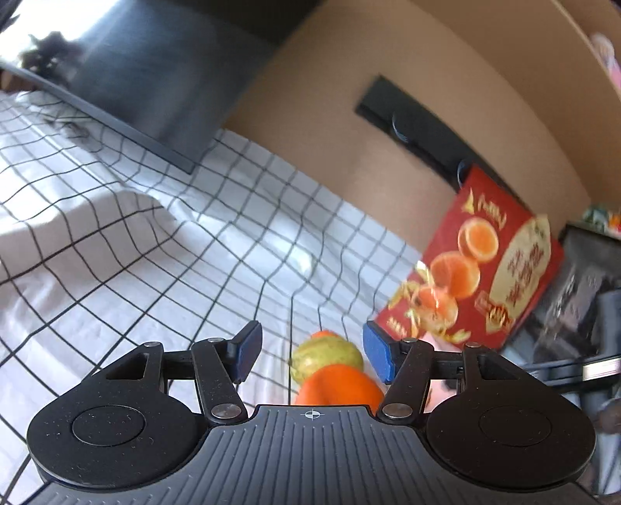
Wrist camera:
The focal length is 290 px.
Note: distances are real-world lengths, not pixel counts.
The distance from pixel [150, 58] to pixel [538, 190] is 77.2 cm.
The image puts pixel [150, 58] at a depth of 28.6 cm.
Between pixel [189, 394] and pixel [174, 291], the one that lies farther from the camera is pixel [174, 291].
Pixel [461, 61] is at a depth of 42.7 cm.
